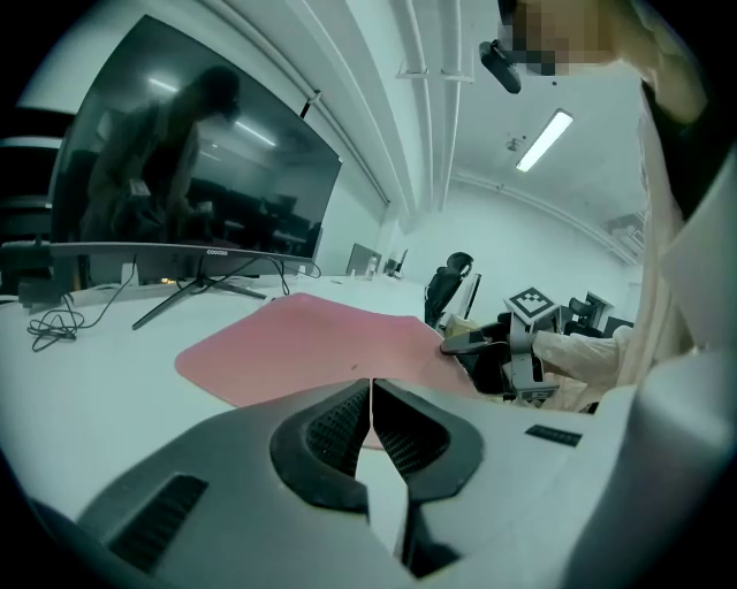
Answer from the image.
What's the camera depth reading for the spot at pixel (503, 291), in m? 2.70
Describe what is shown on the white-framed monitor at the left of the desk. The monitor's frame is black, and its dark screen only shows reflections.
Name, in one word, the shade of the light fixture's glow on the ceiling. White
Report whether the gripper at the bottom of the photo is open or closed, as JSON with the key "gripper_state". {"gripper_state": "closed"}
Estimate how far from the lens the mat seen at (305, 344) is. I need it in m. 0.29
